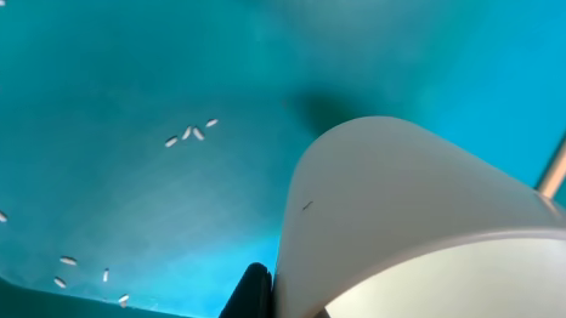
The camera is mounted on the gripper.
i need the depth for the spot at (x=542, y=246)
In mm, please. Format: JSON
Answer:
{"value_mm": 110}
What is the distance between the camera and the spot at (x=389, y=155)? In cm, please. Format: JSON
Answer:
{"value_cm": 10.7}
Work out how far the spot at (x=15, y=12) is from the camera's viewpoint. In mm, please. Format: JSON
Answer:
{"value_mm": 140}
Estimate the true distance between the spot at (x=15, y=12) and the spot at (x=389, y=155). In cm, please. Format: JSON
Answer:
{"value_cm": 14.1}
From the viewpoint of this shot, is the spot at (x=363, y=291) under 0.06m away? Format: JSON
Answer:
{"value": false}
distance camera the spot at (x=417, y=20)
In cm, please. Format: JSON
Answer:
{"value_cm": 16.0}
